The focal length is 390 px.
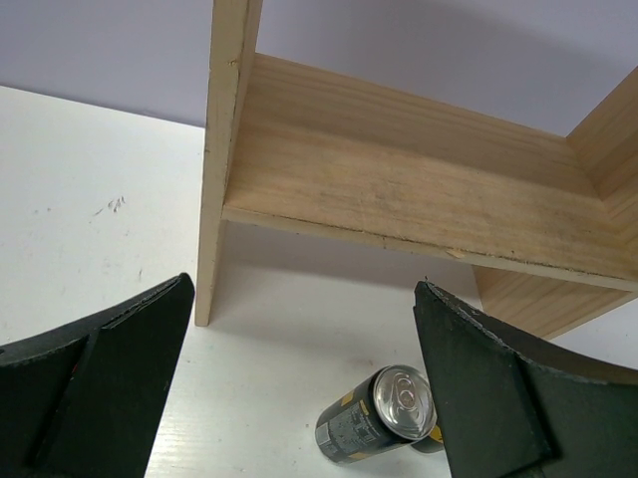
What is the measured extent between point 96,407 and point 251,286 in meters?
0.388

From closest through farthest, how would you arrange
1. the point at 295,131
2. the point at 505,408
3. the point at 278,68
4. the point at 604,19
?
the point at 505,408 < the point at 295,131 < the point at 278,68 < the point at 604,19

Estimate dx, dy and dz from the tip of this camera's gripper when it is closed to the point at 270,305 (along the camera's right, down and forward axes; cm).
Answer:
(-5.0, 5.8, 31.6)

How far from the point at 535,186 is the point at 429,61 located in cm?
23.8

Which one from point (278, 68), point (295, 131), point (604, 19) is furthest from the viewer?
point (604, 19)

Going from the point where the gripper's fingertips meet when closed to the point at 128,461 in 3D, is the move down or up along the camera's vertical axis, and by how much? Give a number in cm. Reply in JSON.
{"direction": "down", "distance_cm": 4.0}

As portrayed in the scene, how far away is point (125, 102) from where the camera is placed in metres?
0.568

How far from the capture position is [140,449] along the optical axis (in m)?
0.108

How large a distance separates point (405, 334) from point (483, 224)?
0.215 metres

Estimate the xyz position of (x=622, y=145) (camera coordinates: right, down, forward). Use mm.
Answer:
(306, -96, 387)

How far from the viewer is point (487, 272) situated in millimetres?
555

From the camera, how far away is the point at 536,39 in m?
0.492

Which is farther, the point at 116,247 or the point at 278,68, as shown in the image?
the point at 116,247

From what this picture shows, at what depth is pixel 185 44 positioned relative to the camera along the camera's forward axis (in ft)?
1.643

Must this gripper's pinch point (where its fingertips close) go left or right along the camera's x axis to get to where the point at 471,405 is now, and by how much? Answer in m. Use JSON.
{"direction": "right", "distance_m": 0.044}

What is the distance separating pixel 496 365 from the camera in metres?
0.081

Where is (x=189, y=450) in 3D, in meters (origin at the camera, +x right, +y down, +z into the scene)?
(-0.119, 0.196, 0.361)

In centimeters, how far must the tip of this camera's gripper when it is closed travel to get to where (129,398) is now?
6.9

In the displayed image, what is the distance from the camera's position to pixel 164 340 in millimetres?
124

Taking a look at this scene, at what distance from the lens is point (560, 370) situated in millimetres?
66

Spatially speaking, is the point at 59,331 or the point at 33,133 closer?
the point at 59,331

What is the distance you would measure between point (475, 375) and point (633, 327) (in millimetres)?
711

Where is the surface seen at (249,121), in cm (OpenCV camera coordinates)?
(-5.5, -9.7, 31.7)

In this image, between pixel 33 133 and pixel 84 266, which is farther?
pixel 33 133

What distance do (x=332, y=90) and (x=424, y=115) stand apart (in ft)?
0.320

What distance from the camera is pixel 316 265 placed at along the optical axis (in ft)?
1.694

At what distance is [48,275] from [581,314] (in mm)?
566
